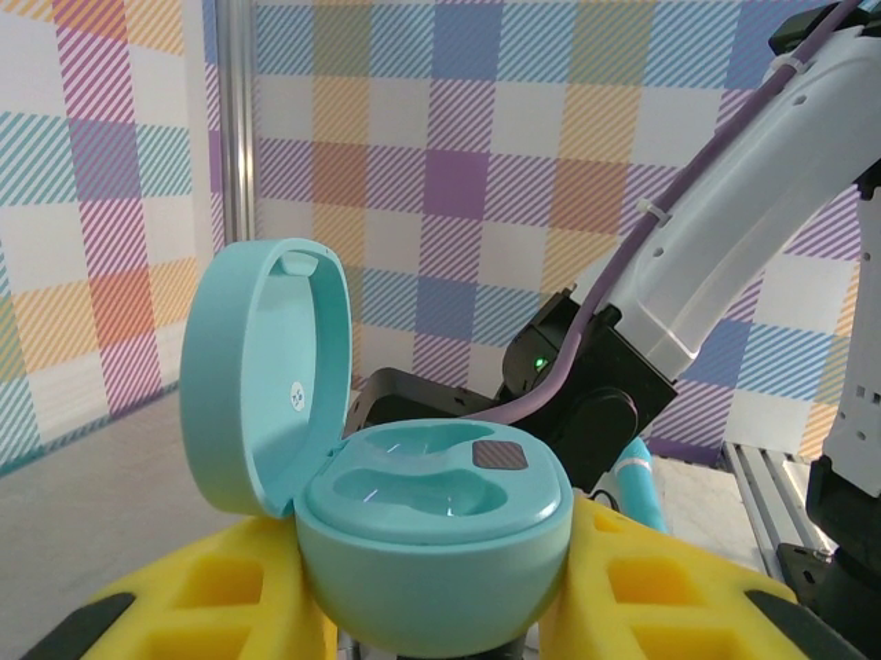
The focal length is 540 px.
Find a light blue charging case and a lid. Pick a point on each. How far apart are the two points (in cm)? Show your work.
Light blue charging case: at (435, 521), depth: about 6.5 cm
Lid: at (267, 340), depth: about 8.9 cm
Difference across the image: about 3.5 cm
Depth difference = 8.9 - 6.5 = 2.4 cm
Straight-line distance = sqrt(difference across the image^2 + depth difference^2) = sqrt(3.5^2 + 2.4^2) = 4.2 cm
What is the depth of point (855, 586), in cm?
38.3
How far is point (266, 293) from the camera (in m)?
0.085
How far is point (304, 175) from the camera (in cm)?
80.3
